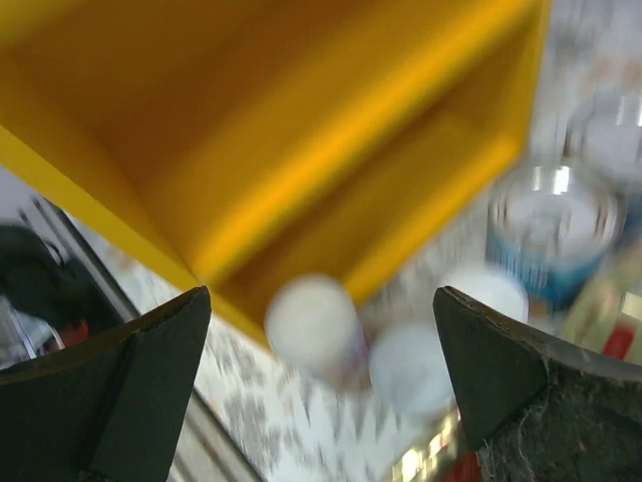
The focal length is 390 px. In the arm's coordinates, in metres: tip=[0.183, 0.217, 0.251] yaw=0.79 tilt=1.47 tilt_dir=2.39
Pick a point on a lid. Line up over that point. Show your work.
Lid: pixel (408, 372)
Where the gripper would land: (397, 396)
Error right in the picture: about 0.011 m
Error up in the picture: about 0.016 m
Picture right, in the arm's axes = (cos(yaw), sin(yaw)) = (cos(0.79), sin(0.79)) = (0.704, 0.710)
Picture up, in the arm's axes = (-sin(yaw), cos(yaw)) = (-0.710, 0.704)
Move = error right * picture right + error up * picture up = 0.011 * (0.704, 0.710) + 0.016 * (-0.710, 0.704) = (-0.004, 0.019) m
Goal = tip + move = (0.183, 0.217) + (-0.004, 0.019) = (0.179, 0.236) m
Distance to move = sqrt((-0.004)^2 + 0.019^2) = 0.019 m
Lined up to begin with (within 0.02 m)? 0.019 < 0.02, so yes
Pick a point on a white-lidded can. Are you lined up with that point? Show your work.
White-lidded can: pixel (313, 325)
Where the gripper would land: (397, 396)
Error right in the picture: about -0.045 m
Error up in the picture: about 0.038 m
Picture right, in the arm's axes = (cos(yaw), sin(yaw)) = (cos(0.79), sin(0.79)) = (0.704, 0.710)
Picture up, in the arm's axes = (-sin(yaw), cos(yaw)) = (-0.710, 0.704)
Move = error right * picture right + error up * picture up = -0.045 * (0.704, 0.710) + 0.038 * (-0.710, 0.704) = (-0.059, -0.005) m
Goal = tip + move = (0.183, 0.217) + (-0.059, -0.005) = (0.124, 0.212) m
Distance to move = sqrt((-0.059)^2 + (-0.005)^2) = 0.059 m
Lined up (within 0.02 m)? 0.059 >= 0.02, so no
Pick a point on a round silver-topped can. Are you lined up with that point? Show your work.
Round silver-topped can: pixel (554, 221)
Where the gripper would land: (397, 396)
Error right in the picture: about 0.129 m
Error up in the picture: about 0.100 m
Picture right, in the arm's axes = (cos(yaw), sin(yaw)) = (cos(0.79), sin(0.79)) = (0.704, 0.710)
Picture up, in the arm's axes = (-sin(yaw), cos(yaw)) = (-0.710, 0.704)
Move = error right * picture right + error up * picture up = 0.129 * (0.704, 0.710) + 0.100 * (-0.710, 0.704) = (0.020, 0.162) m
Goal = tip + move = (0.183, 0.217) + (0.020, 0.162) = (0.203, 0.379) m
Distance to move = sqrt(0.020^2 + 0.162^2) = 0.163 m
Lined up (within 0.02 m)? 0.163 >= 0.02, so no
